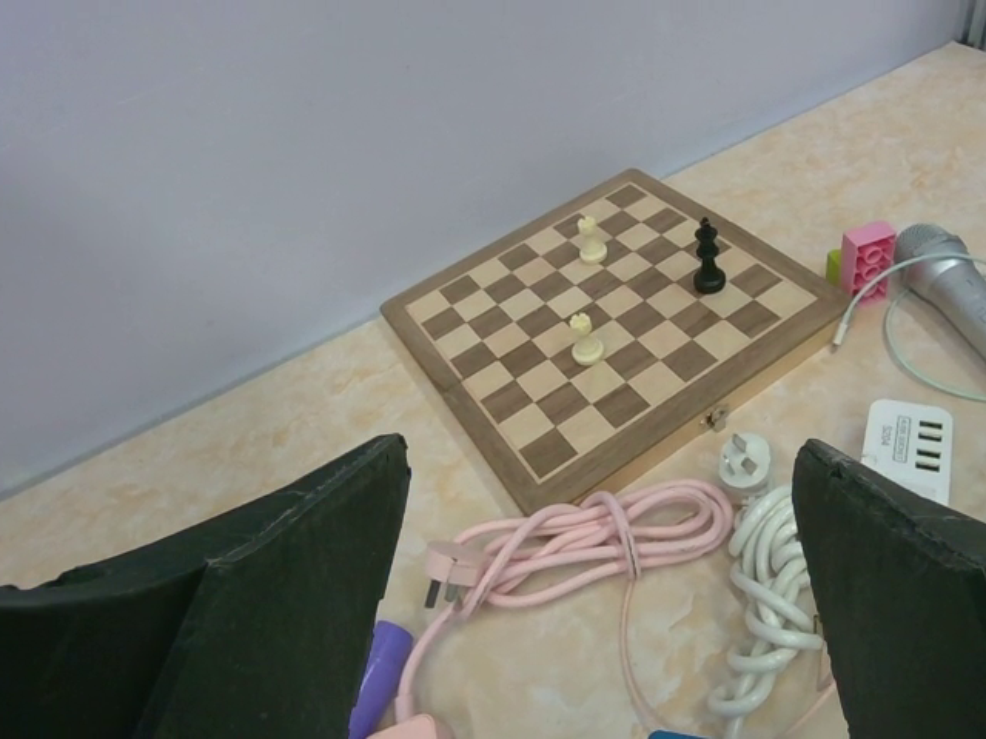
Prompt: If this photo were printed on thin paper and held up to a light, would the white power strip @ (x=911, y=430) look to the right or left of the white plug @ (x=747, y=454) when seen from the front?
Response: right

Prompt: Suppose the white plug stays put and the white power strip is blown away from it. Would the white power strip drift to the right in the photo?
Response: yes

